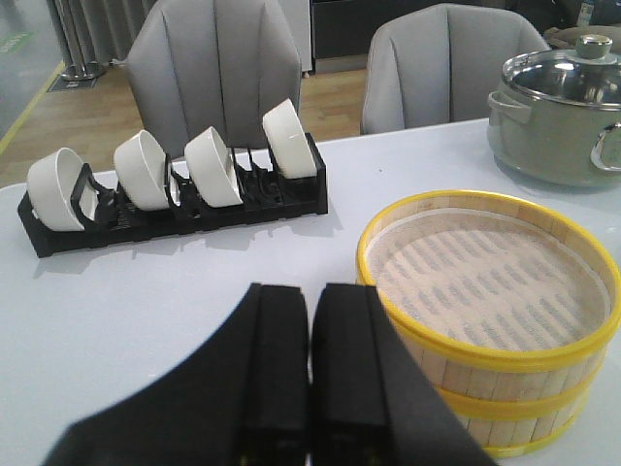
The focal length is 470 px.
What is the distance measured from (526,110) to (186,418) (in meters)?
0.724

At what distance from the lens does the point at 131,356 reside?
1.659 feet

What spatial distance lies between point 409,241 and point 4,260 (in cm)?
53.9

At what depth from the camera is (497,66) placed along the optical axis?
1.063 m

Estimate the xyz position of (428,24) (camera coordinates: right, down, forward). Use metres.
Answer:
(0.258, -0.411, 1.054)

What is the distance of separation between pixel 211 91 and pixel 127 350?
1.097 metres

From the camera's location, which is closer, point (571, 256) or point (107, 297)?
point (571, 256)

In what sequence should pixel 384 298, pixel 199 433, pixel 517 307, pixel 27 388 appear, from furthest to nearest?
pixel 27 388
pixel 517 307
pixel 384 298
pixel 199 433

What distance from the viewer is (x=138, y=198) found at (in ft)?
2.121

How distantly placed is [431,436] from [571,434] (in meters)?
0.435

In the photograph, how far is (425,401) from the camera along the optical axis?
75mm

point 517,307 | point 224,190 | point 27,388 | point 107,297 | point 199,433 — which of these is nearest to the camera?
point 199,433

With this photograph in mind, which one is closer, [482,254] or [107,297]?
[482,254]

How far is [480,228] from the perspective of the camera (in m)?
0.503

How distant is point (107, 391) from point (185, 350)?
0.268 ft

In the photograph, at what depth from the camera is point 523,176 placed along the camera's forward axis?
0.764m

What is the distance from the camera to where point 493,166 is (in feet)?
2.607

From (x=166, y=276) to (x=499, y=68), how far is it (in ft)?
2.798

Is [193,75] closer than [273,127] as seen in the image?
No

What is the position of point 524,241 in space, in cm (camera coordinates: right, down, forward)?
(21.4, 3.0, 48.0)

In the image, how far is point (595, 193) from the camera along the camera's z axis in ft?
2.348

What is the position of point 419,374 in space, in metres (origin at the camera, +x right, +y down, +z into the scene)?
(0.019, 0.028, 0.082)

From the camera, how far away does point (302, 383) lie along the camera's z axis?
3.11 inches
